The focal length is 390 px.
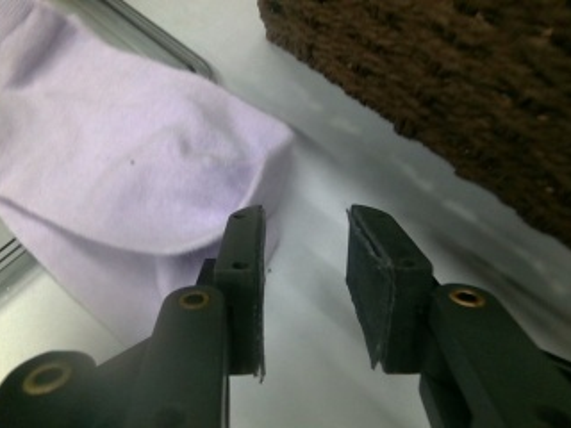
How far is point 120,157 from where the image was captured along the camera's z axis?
0.14 metres

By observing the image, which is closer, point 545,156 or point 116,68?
point 545,156

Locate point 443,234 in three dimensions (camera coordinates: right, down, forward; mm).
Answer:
(54, 7, 134)

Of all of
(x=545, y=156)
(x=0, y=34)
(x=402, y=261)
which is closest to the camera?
(x=402, y=261)

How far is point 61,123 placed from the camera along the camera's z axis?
0.502 ft

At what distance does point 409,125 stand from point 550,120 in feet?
0.15

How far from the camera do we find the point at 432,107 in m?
0.13

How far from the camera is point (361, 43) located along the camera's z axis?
13.8 centimetres

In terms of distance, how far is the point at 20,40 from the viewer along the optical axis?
158mm

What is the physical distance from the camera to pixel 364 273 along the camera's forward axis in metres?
0.09

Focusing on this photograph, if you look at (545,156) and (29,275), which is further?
(29,275)

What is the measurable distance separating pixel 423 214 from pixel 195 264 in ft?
0.26

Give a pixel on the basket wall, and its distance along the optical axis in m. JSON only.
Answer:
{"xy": [520, 97], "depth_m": 0.108}

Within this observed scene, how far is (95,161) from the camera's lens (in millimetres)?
141

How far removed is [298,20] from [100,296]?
0.13 m

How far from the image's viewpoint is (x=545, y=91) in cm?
10.2

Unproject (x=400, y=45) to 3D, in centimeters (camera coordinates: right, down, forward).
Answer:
(3.7, -5.5, 12.7)

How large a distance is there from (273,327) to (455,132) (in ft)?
0.29
